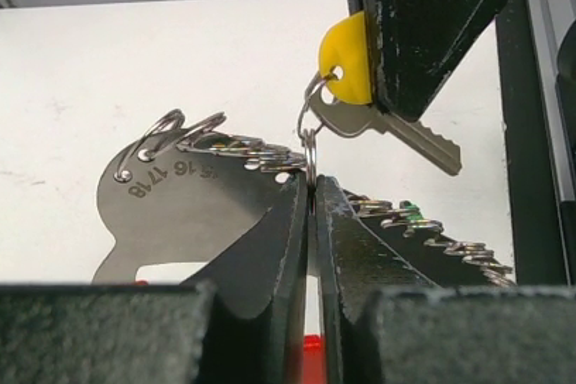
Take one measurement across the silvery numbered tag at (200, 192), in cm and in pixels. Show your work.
Real span ≈ 4.6 cm
Edges: (102, 218), (278, 172)
Span in the image = √((278 - 102)² + (218 - 172)²) = 182 px
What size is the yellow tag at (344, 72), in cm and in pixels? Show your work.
Real span ≈ 1.9 cm
Edges: (340, 23), (347, 102)
Span in the image = √((347 - 340)² + (102 - 23)²) = 79 px
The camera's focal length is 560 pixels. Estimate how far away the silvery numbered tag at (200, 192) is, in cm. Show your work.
Distance = focal length × real span / span in the image = 560 × 4.6 / 182 = 14.2 cm
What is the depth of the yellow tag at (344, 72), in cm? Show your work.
Distance = focal length × real span / span in the image = 560 × 1.9 / 79 = 13.5 cm
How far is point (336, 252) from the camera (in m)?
0.092
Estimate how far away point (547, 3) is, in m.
0.569
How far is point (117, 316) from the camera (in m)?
0.033
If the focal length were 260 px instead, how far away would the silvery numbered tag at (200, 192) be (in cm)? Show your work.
Distance = focal length × real span / span in the image = 260 × 4.6 / 182 = 6.6 cm
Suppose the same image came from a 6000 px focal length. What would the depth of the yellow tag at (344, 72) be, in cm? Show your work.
Distance = focal length × real span / span in the image = 6000 × 1.9 / 79 = 144.3 cm
